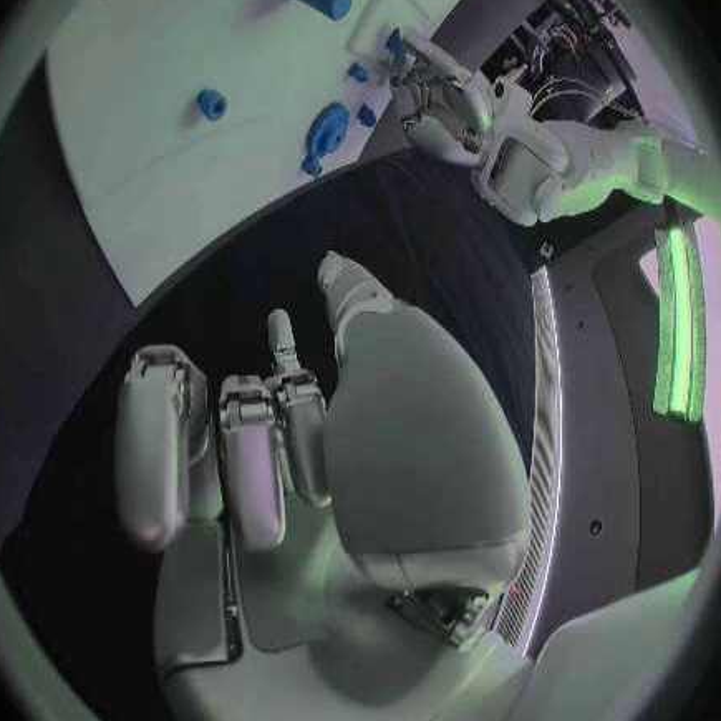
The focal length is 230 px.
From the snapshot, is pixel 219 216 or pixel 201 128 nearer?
pixel 201 128

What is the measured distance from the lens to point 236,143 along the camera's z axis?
124mm

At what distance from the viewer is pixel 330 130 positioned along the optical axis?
19.3 cm

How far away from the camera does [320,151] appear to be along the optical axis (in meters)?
0.211

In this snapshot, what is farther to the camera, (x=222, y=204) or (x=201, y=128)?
(x=222, y=204)

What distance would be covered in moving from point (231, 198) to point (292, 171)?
3.60 inches

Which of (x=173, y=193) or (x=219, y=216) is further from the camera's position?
(x=219, y=216)

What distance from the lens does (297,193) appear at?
0.904 ft

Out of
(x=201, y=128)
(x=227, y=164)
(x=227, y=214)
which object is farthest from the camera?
(x=227, y=214)

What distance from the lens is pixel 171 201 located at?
10.7 centimetres

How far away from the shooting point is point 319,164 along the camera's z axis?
0.230 m

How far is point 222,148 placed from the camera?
0.381 ft

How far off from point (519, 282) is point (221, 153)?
6.970 ft

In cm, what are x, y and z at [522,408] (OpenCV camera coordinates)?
(93.6, 22.3, 108.9)

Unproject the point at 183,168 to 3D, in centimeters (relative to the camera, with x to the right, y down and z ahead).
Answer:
(-11.7, -10.4, 9.7)

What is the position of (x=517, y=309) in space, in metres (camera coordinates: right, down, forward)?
(1.151, -0.290, 1.390)

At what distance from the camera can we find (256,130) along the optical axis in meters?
0.130

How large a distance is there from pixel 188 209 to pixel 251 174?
0.070m

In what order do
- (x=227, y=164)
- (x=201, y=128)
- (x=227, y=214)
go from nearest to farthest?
(x=201, y=128), (x=227, y=164), (x=227, y=214)

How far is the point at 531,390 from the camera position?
3.962 feet

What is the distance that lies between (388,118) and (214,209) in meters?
0.331

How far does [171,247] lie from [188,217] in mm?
26

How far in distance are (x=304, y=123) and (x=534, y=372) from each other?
172.8cm
